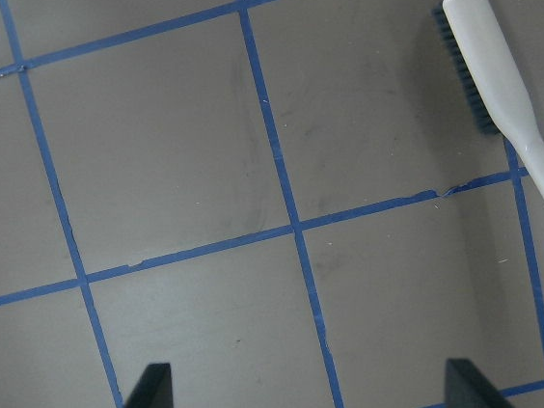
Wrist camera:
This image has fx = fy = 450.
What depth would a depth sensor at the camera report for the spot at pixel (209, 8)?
about 46.1cm
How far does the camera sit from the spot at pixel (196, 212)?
about 48.6cm
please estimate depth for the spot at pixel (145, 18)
about 46.4cm
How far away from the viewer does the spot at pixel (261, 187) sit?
about 48.1cm
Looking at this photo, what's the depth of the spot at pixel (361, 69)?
about 46.3cm
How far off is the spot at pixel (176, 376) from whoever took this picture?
about 50.9cm
